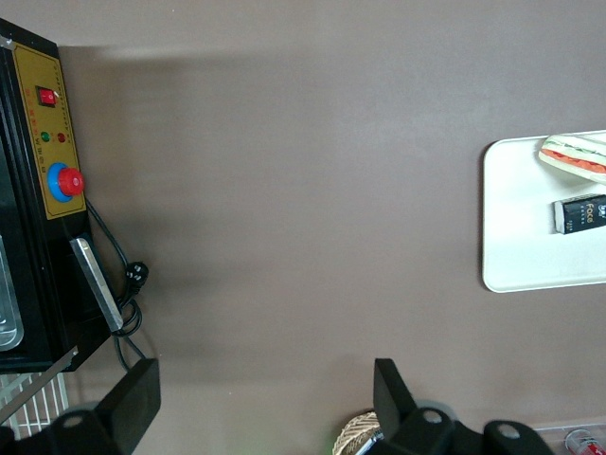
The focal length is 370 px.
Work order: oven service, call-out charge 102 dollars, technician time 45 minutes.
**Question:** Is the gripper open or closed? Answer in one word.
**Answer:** Open

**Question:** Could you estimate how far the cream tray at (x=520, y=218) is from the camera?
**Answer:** 0.595 m

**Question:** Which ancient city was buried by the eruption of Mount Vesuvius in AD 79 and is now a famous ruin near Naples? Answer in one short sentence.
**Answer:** The city was Pompeii.

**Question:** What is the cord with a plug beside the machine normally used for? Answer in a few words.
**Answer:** Supplying electrical power

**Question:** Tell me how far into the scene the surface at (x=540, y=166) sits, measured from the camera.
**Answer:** 0.573 m

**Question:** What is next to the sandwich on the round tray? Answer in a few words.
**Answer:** A small dark box, but the tray is rectangular

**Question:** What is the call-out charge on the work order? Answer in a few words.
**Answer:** 102 dollars

